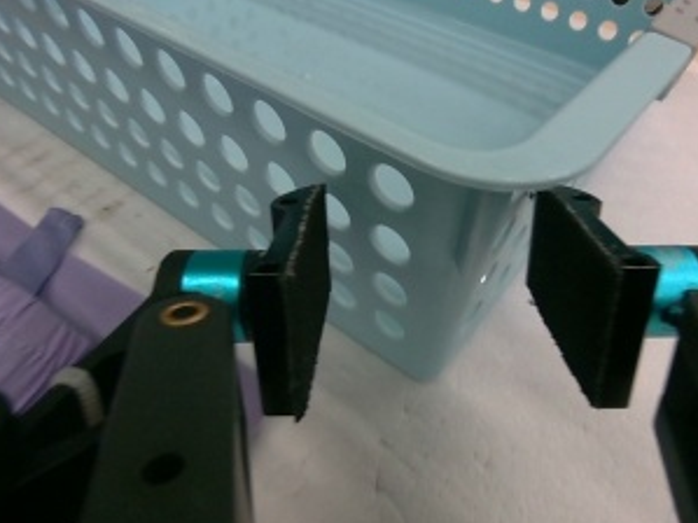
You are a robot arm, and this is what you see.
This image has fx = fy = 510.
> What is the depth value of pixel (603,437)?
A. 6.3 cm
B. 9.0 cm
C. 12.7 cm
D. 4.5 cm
C
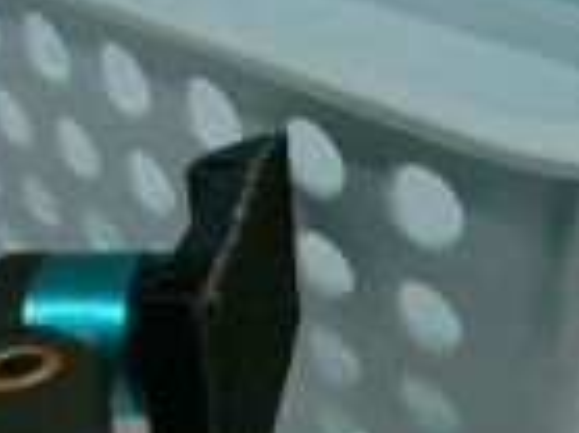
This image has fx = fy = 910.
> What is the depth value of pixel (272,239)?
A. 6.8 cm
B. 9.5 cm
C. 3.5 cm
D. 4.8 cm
B
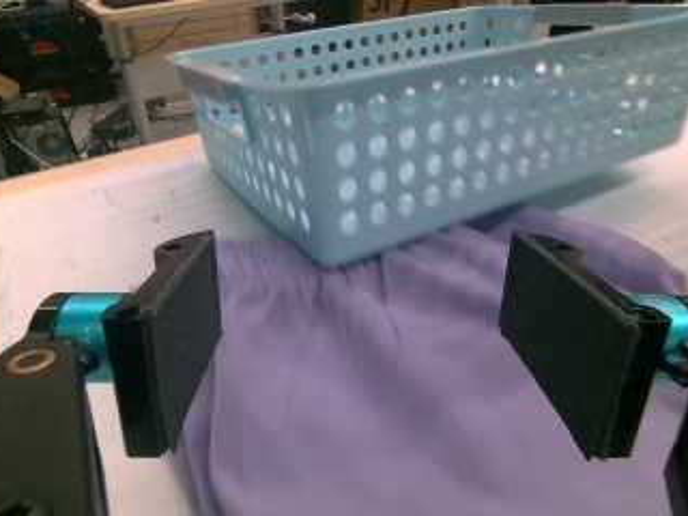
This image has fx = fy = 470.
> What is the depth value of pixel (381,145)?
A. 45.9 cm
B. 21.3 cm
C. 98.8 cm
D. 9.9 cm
B
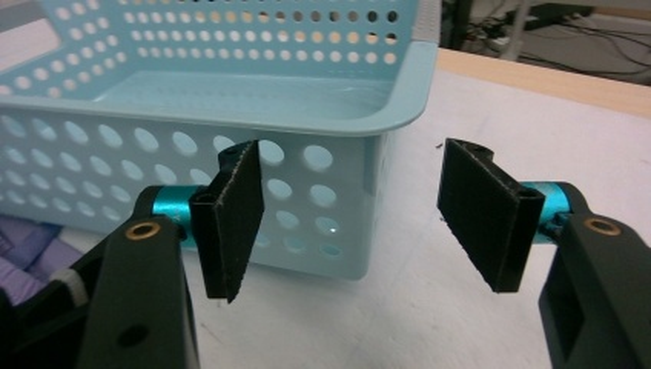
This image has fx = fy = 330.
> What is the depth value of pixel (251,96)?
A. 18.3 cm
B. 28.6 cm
B
